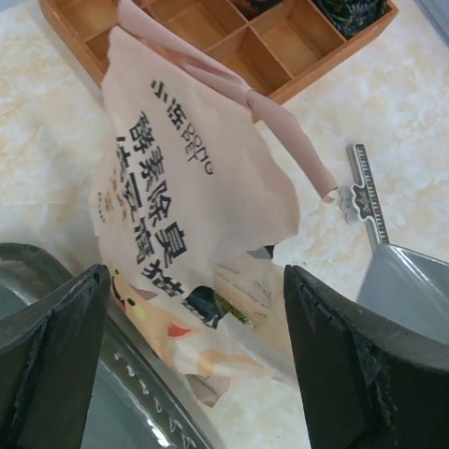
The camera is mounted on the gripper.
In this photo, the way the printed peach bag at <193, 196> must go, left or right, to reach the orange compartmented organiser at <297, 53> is right.
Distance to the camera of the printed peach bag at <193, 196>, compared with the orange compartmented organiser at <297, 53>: closer.
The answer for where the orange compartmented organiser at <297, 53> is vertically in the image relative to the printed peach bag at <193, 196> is up.
